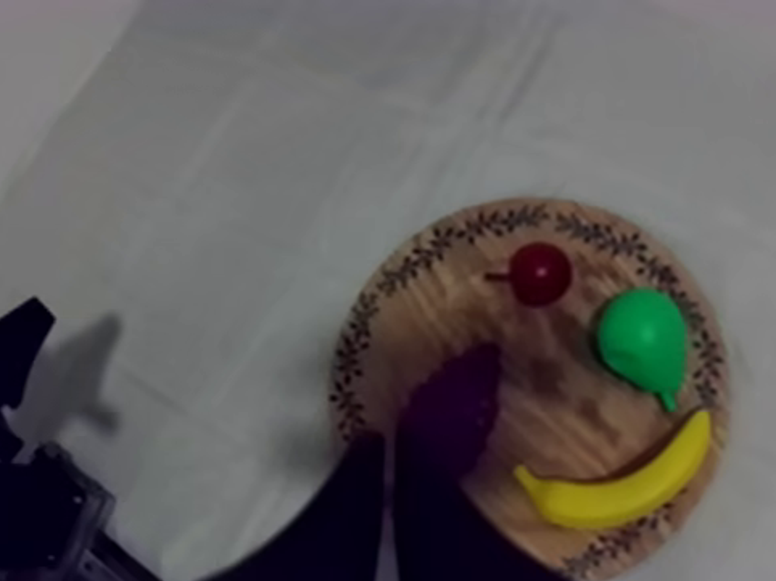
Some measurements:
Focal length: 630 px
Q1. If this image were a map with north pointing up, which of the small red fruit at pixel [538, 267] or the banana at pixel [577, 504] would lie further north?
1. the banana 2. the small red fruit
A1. 2.

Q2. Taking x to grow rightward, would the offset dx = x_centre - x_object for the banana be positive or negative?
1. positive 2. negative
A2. 2.

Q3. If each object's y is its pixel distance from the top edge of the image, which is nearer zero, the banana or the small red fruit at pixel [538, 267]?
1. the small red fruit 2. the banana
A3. 1.

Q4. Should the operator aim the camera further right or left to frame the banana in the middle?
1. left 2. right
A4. 2.

